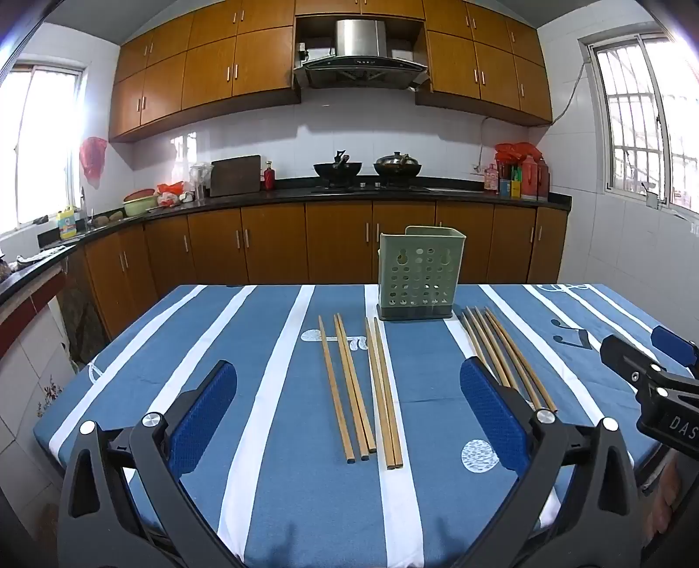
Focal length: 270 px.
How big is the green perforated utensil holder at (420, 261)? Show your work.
True size: about 15.7 cm
Opposite edges: (420, 319), (422, 226)
Apparent size = sqrt((422 - 420)^2 + (319 - 226)^2) = 93 px
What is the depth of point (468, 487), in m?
0.166
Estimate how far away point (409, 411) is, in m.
0.260
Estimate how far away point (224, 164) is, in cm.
180.3
